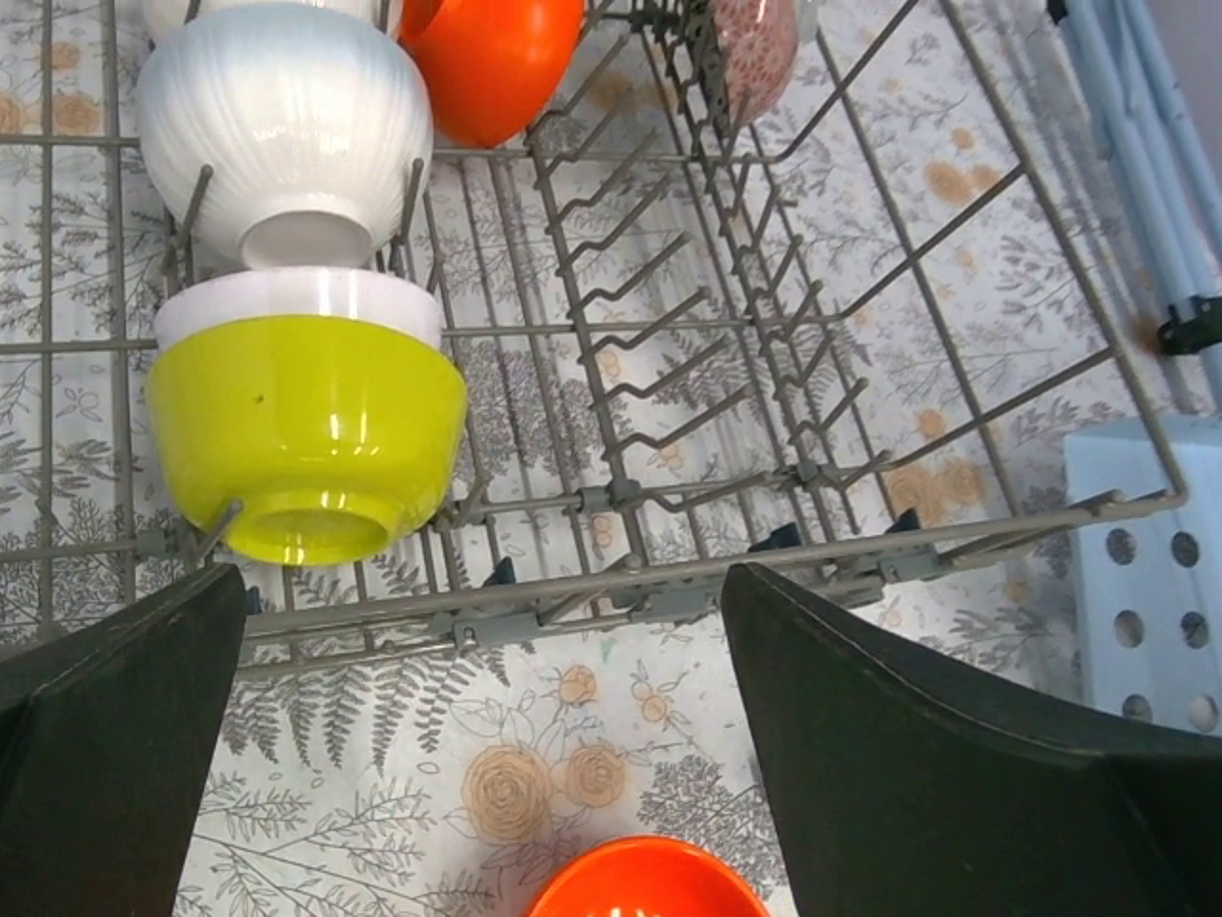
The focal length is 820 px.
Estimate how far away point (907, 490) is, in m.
0.473
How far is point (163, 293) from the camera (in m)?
0.396
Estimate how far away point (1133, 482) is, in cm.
44.0
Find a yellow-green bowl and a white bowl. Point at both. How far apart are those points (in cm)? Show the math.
Yellow-green bowl: at (308, 405), depth ≈ 24.8 cm
White bowl: at (279, 90), depth ≈ 28.3 cm
Gap in the image plane ≈ 11.4 cm
Depth gap = 28.3 - 24.8 = 3.5 cm
Straight-line distance = sqrt(gap in the image plane^2 + depth gap^2) = sqrt(11.4^2 + 3.5^2) = 11.9 cm
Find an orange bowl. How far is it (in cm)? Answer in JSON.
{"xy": [646, 877], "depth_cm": 31.1}
